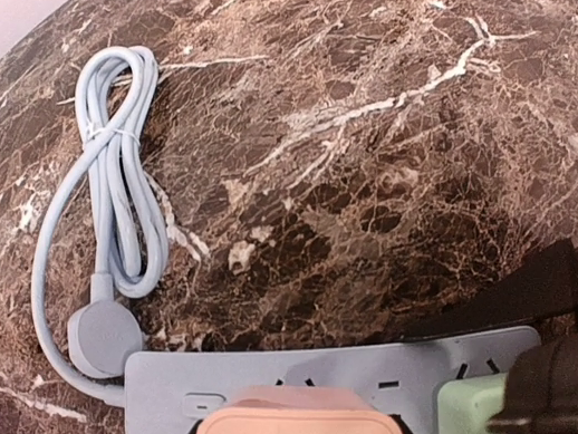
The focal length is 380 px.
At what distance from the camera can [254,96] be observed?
0.730ft

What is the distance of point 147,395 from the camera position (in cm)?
14.0

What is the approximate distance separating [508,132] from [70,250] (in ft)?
0.863

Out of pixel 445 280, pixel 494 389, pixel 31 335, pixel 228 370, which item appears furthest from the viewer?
pixel 31 335

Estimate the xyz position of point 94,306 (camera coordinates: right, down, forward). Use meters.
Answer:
(-0.089, 0.040, 0.156)

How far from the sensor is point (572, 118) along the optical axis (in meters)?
0.185

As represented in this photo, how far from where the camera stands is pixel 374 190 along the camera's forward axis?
0.615ft

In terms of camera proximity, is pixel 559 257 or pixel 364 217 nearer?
pixel 559 257

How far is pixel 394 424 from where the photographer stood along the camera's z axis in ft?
0.222

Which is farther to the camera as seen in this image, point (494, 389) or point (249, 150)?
point (249, 150)

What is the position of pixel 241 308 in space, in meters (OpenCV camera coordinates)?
(-0.022, 0.043, 0.175)

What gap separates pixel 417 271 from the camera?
0.554 feet

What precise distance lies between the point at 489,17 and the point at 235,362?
0.896 ft

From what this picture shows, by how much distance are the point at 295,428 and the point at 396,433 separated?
0.021 metres

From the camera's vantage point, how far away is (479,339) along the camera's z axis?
0.127m

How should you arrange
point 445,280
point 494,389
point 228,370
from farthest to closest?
point 445,280 > point 228,370 > point 494,389

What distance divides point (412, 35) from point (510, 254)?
154 millimetres

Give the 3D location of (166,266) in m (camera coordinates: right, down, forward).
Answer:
(-0.063, 0.025, 0.189)

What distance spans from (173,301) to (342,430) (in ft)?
0.438

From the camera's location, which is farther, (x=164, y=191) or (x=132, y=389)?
(x=164, y=191)

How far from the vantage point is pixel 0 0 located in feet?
0.954

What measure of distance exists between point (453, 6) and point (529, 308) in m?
0.233

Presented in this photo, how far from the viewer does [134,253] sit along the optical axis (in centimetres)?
17.8
